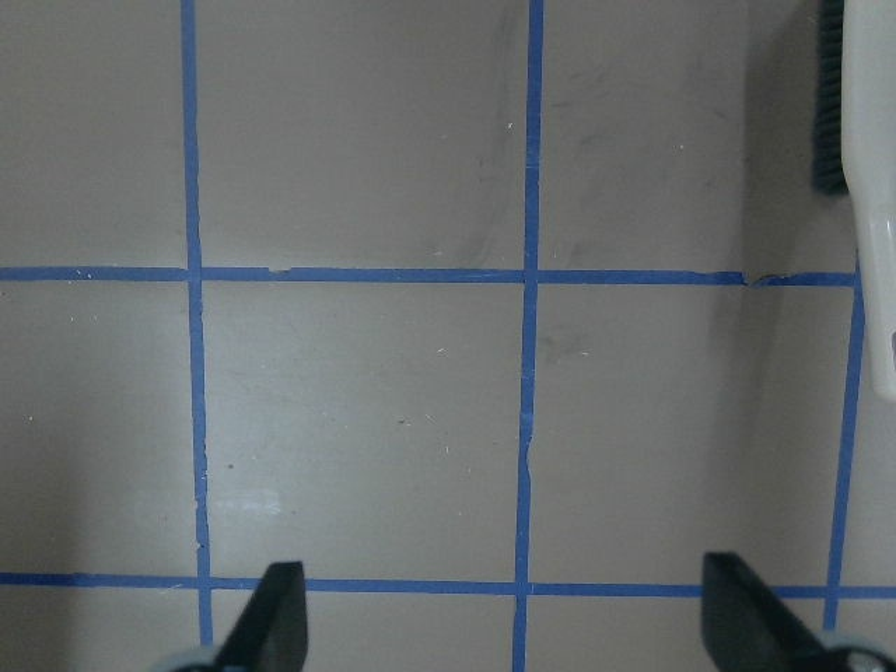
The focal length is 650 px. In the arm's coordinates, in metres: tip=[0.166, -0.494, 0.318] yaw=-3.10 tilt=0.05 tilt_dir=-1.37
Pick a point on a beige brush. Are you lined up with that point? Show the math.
Beige brush: pixel (868, 182)
Spot straight below the gripper: (475, 393)
Offset right in the picture ≈ 0.250 m
Offset up in the picture ≈ 0.136 m
Picture right, in the arm's axes = (cos(yaw), sin(yaw)) = (cos(-3.10), sin(-3.10)) = (-0.999, -0.042)
Picture up, in the arm's axes = (-sin(yaw), cos(yaw)) = (0.042, -0.999)
Move = offset right × picture right + offset up × picture up = 0.250 × (-0.999, -0.042) + 0.136 × (0.042, -0.999) = (-0.244, -0.146) m
Goal = tip + move = (0.166, -0.494) + (-0.244, -0.146) = (-0.078, -0.640) m
Length of the move = √((-0.244)² + (-0.146)²) = 0.284 m
Lined up (within 0.02 m)? 0.284 ≥ 0.02, so no
